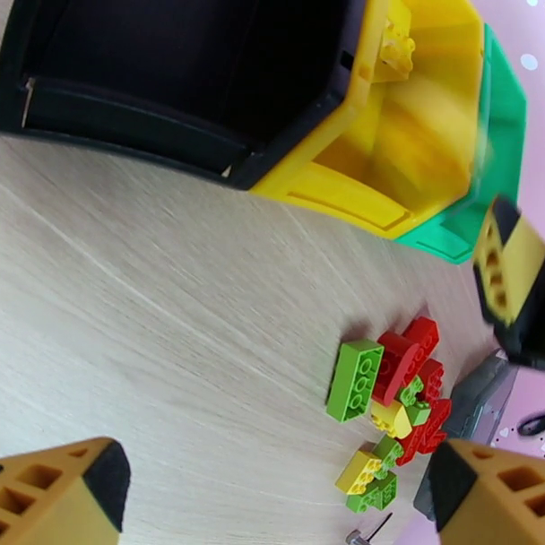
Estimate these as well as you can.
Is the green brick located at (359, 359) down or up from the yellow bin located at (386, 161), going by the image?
down
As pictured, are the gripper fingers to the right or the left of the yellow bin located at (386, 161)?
left
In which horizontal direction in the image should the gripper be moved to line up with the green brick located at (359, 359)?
right
